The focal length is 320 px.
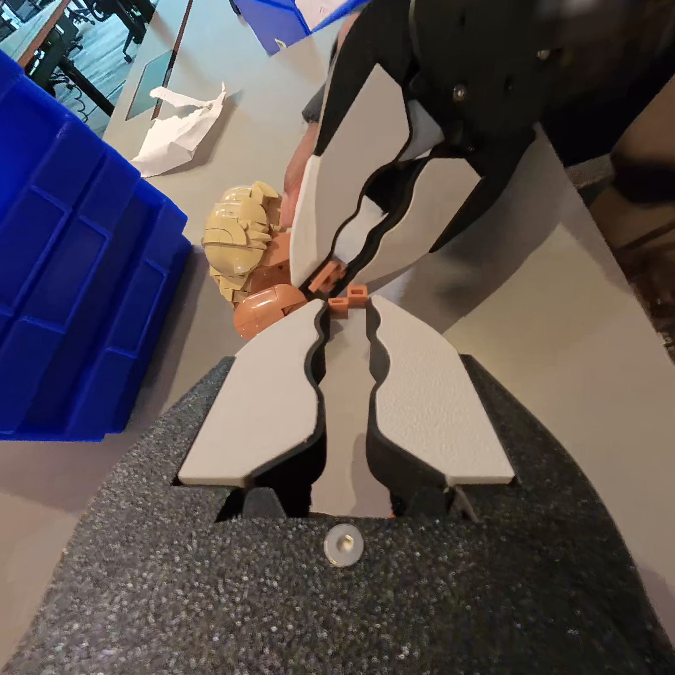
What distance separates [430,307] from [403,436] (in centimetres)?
14.8

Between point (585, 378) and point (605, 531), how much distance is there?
132mm

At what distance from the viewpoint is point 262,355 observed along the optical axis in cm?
9.6

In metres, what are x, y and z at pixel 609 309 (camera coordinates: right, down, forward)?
(0.145, -0.015, 0.165)

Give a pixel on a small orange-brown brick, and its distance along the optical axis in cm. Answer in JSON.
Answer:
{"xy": [349, 298], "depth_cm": 13.0}

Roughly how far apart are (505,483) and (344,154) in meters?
0.124

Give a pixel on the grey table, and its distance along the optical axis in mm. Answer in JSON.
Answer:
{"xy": [545, 399], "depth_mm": 162}

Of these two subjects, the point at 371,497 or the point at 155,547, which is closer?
the point at 155,547

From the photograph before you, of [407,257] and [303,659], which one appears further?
[407,257]

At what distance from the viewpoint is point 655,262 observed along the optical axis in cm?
17.5

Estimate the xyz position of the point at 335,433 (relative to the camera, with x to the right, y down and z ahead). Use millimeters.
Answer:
(0, 58, 199)

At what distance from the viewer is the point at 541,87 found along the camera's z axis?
0.131 metres

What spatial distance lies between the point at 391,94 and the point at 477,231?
11.9cm

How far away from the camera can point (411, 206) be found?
14.1 centimetres

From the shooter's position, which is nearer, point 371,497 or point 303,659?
point 303,659

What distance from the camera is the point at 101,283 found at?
9.52 inches

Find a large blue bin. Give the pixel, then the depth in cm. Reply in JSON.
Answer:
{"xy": [47, 274], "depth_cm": 20.5}

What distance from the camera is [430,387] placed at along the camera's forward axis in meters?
0.083

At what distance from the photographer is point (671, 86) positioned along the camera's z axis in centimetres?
17.7

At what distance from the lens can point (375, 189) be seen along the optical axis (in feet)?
0.540
